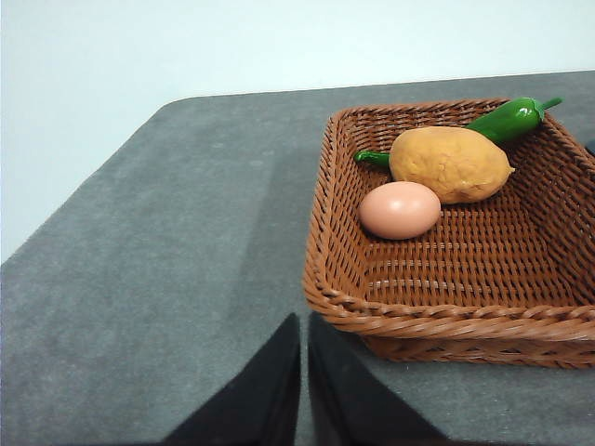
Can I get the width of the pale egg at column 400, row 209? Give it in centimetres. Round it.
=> Approx. 6 centimetres
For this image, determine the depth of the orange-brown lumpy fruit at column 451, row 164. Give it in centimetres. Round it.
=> Approx. 32 centimetres
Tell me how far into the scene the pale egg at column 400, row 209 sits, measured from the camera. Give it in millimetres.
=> Approx. 301 millimetres
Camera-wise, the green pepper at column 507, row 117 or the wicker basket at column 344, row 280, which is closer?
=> The wicker basket
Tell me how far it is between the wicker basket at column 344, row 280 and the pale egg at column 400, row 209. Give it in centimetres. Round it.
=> Approx. 8 centimetres
